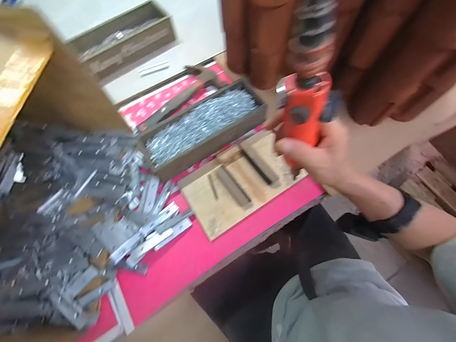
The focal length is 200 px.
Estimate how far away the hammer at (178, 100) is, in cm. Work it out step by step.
Opposite edges: (137, 131), (224, 82)
Real size across the view ≈ 25.4 cm
Apparent size = √((224 - 137)² + (131 - 82)²) = 100 px
Depth = focal length · real size / apparent size = 200 · 25.4 / 100 = 50.8 cm
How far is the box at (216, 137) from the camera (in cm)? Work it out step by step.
Opposite edges: (146, 164), (263, 100)
Real size across the view ≈ 29.7 cm
Apparent size = √((263 - 146)² + (164 - 100)²) = 133 px
Depth = focal length · real size / apparent size = 200 · 29.7 / 133 = 44.7 cm
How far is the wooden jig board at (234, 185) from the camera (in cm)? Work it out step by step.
Opposite edges: (207, 238), (304, 172)
Real size across the view ≈ 24.9 cm
Apparent size = √((304 - 207)² + (238 - 172)²) = 117 px
Depth = focal length · real size / apparent size = 200 · 24.9 / 117 = 42.6 cm
